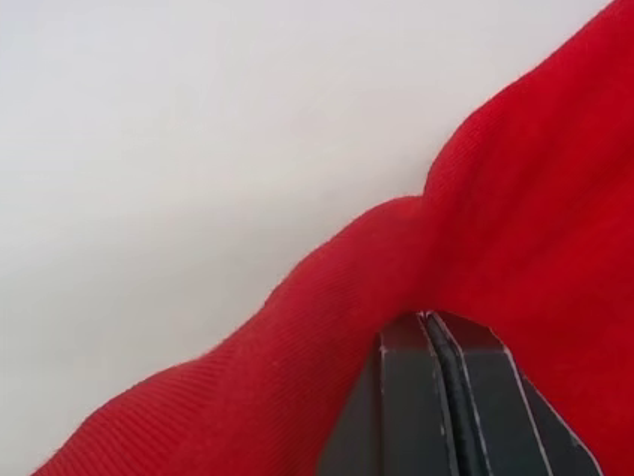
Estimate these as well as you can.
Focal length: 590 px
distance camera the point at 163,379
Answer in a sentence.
Along the camera's viewing axis, the point at 163,379 is 88 millimetres out.
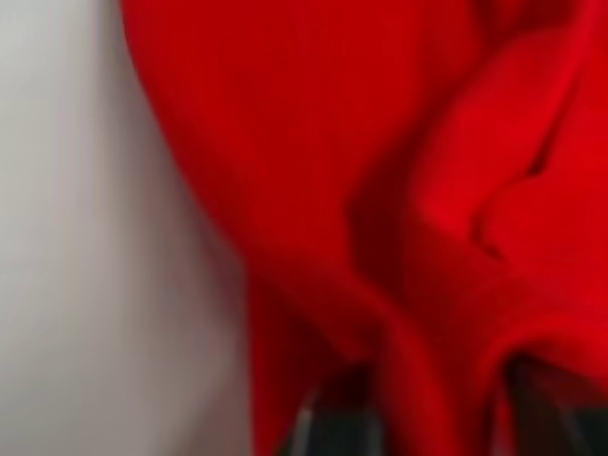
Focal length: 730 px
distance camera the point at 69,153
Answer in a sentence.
Along the camera's viewing axis, the point at 69,153 is 140 millimetres out.
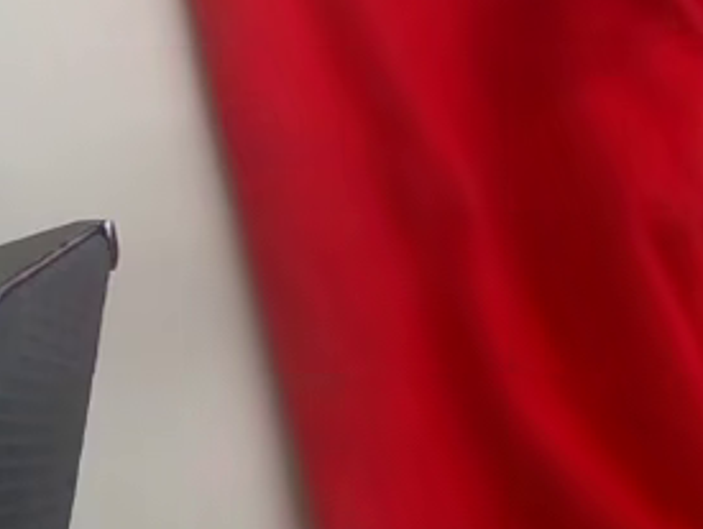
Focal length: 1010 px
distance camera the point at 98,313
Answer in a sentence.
Along the camera's viewing axis, the point at 98,313 is 97 millimetres out.
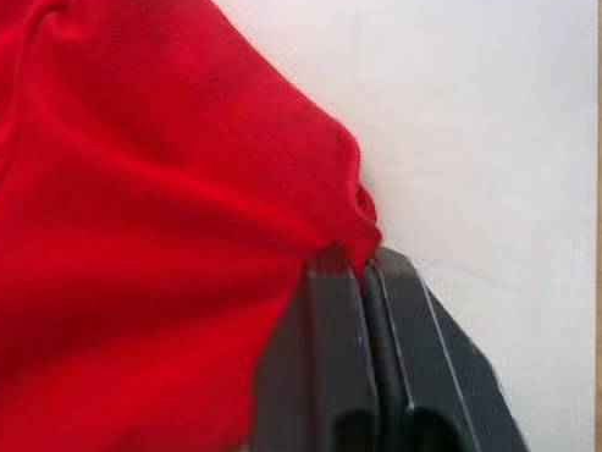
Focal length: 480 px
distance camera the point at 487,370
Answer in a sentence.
Along the camera's viewing axis, the point at 487,370 is 63 millimetres out.
